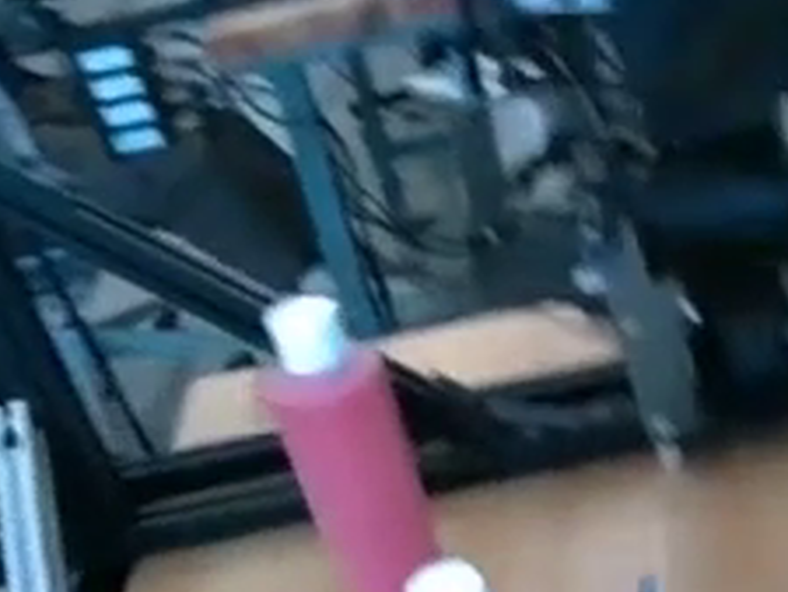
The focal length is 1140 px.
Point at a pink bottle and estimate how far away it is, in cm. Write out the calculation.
Position in the image: (330, 401)
Opposite edges: (303, 487), (407, 444)
Apparent size = sqrt((407 - 303)^2 + (487 - 444)^2) = 113 px
True size: about 4.7 cm
Depth = focal length * true size / apparent size = 1140 * 4.7 / 113 = 47.4 cm
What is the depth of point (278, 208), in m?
2.267
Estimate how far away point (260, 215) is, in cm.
224.4
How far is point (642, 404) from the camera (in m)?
0.604
